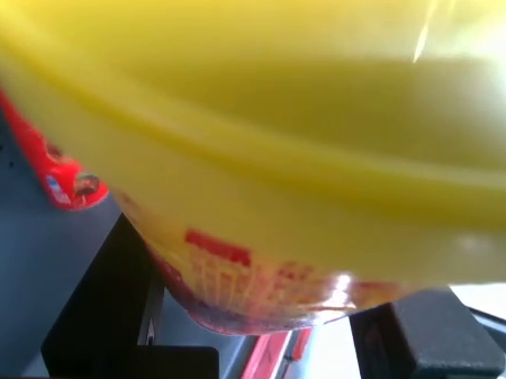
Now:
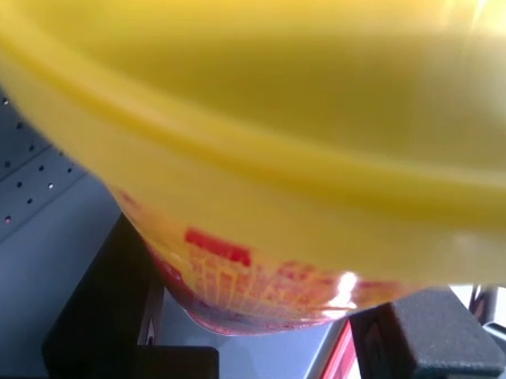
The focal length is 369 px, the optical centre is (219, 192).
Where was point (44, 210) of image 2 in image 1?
[8, 189]
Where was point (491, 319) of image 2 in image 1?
hidden
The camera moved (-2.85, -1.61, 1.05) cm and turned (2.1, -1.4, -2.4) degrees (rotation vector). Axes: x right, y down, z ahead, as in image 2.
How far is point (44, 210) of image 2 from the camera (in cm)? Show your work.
Match in image 1: (8, 189)
Lens distortion: small
Corrected for the turn = (8, 189) rotated by (-2.1, 1.4, 2.4) degrees = (20, 194)
Disparity in x = 20 - 44 = -24 px
Pixels from centre = 20 - 219 = -199 px
Depth = (focal length * move right - pixels from centre * move ahead) / disparity = (369 * (-2.85) - (-199) * 1.05) / (-24) = (-1051.65 - (-208.95)) / (-24) = -842.7 / (-24) = 35.1 cm
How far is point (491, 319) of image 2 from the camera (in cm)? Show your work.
Match in image 1: hidden, so can't triangulate
Depth by eye ~ 35.2 cm
